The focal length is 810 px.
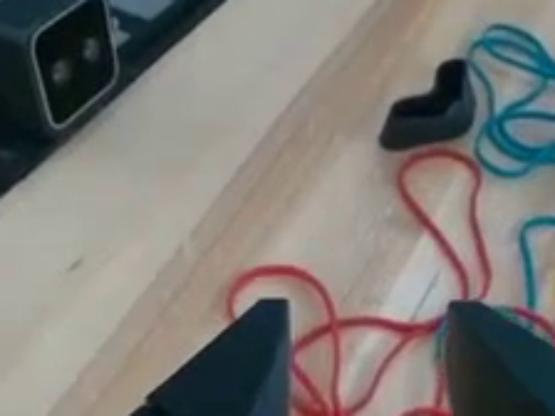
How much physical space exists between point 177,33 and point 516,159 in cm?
16.4

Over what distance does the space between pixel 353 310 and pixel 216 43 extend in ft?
0.525

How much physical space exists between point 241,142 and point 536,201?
0.119 metres

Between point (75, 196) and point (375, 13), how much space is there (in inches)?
7.19

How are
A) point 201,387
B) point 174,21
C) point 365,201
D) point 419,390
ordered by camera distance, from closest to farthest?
point 201,387, point 419,390, point 365,201, point 174,21

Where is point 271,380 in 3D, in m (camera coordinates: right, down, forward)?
(-0.001, 0.017, 0.081)

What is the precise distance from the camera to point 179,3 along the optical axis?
1.284ft

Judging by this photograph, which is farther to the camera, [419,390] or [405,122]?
[405,122]

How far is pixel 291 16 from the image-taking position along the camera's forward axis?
1.289 ft

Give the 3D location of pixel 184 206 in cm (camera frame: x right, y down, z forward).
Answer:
(-3.4, -0.1, 30.0)

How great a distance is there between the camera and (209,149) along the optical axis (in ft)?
1.059

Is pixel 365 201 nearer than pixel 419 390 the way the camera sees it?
No

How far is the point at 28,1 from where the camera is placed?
0.961 feet

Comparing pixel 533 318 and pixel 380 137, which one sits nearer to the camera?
pixel 533 318

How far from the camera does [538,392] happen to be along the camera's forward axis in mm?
77

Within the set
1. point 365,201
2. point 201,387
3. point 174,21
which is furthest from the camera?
point 174,21

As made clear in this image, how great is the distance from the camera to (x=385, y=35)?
385mm

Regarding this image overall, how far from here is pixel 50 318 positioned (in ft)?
0.860

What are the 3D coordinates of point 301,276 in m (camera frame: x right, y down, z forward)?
(0.008, 0.023, 0.279)

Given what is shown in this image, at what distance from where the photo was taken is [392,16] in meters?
0.398

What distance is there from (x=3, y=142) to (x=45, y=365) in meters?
0.100

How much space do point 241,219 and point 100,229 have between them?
50 mm

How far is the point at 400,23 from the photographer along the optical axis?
1.296ft
